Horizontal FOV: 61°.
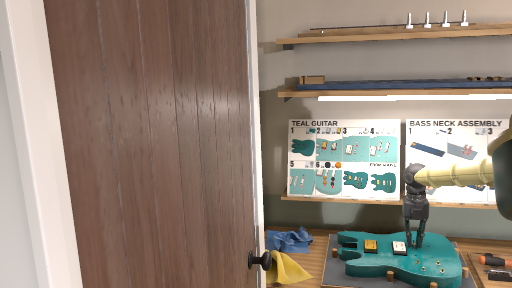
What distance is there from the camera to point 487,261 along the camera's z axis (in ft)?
4.715

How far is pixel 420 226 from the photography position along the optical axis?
1482 millimetres

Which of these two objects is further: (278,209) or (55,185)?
(278,209)

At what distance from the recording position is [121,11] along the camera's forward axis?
1.829 ft

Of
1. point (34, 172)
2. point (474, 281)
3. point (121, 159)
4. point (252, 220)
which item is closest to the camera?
point (34, 172)

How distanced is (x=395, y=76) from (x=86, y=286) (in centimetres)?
140.3

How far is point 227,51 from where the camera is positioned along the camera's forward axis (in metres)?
1.000

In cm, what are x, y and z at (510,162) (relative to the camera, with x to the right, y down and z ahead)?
(31.4, 2.3, 53.2)

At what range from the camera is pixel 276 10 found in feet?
5.486

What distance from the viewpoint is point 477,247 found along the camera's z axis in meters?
1.596

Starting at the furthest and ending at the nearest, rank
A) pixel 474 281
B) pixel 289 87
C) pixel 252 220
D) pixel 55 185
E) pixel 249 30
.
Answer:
pixel 289 87
pixel 474 281
pixel 252 220
pixel 249 30
pixel 55 185

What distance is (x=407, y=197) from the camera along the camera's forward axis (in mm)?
1454

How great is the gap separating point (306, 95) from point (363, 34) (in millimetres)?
270

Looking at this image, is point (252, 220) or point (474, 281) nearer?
point (252, 220)

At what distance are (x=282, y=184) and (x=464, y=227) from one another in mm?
733

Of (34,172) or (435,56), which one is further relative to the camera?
(435,56)

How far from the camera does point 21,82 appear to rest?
374 millimetres

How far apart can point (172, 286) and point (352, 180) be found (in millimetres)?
1051

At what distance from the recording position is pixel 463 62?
5.116 ft

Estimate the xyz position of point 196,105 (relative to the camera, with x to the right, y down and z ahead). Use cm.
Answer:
(-11.3, -7.3, 81.7)

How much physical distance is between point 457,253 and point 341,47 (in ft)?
2.780

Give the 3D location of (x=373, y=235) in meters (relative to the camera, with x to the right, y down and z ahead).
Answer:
(0.433, 0.337, 1.590)
